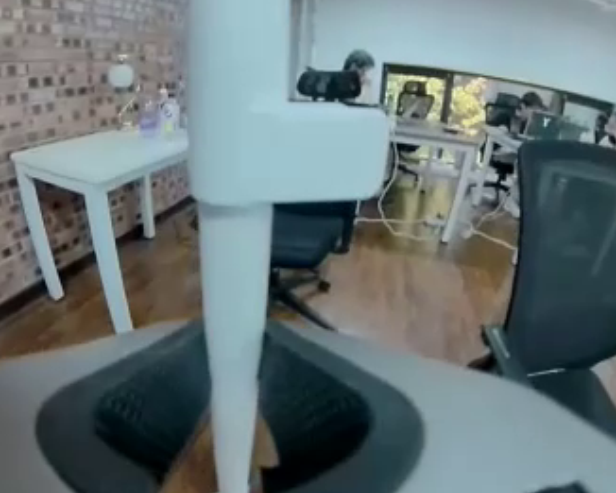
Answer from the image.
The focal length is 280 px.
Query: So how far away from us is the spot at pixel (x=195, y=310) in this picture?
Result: 1.311 metres
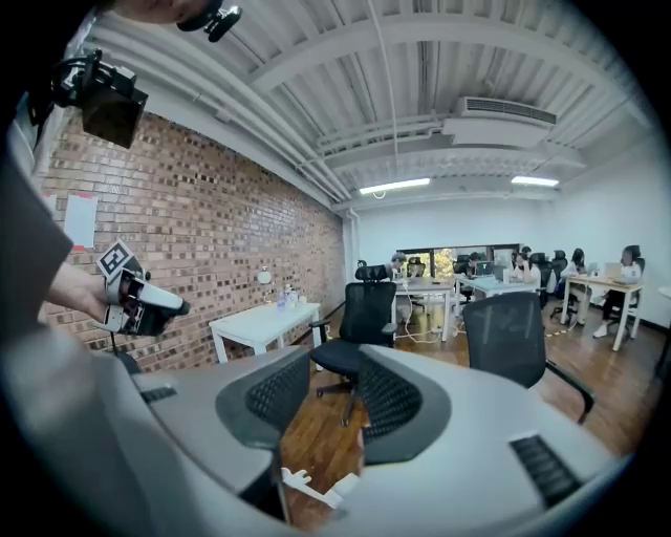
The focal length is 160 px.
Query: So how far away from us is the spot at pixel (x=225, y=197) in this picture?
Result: 1.241 metres
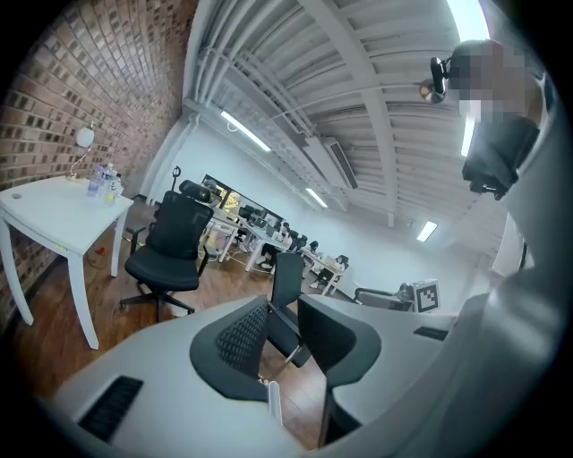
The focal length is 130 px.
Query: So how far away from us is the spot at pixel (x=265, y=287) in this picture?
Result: 2.295 metres
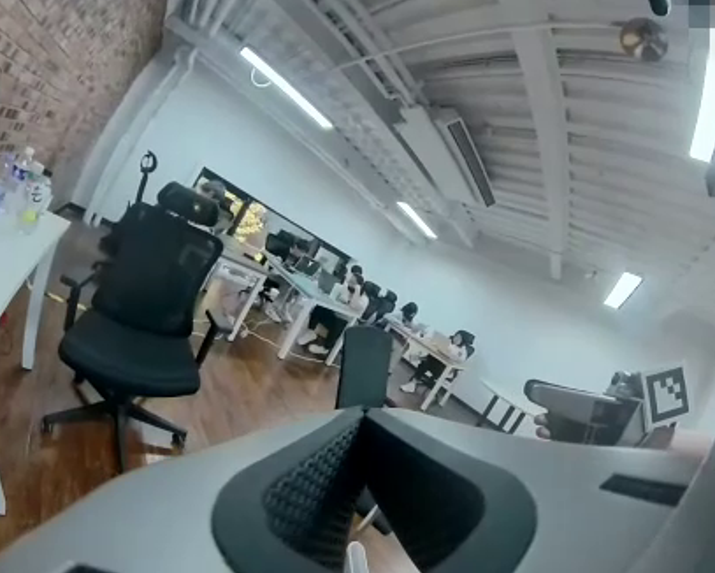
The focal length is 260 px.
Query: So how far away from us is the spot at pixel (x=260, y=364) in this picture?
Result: 2.307 metres
